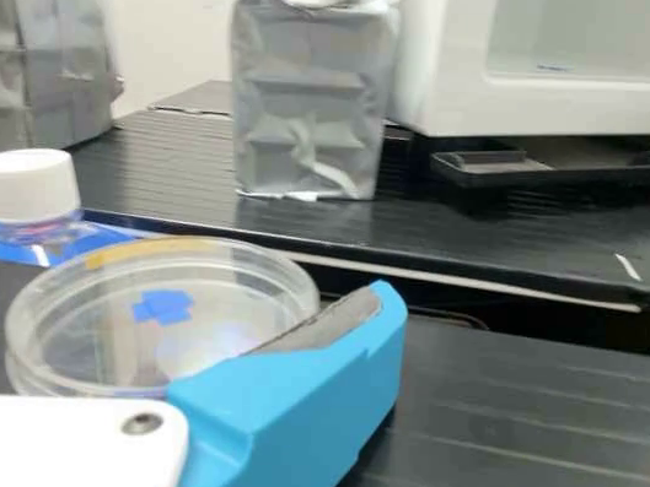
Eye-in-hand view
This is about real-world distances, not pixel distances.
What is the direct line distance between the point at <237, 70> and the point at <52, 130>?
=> It comes to 16.8 cm.
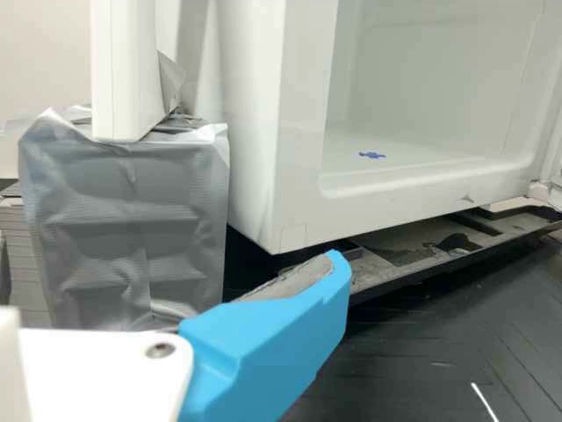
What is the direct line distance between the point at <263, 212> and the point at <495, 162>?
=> It comes to 26.6 cm.
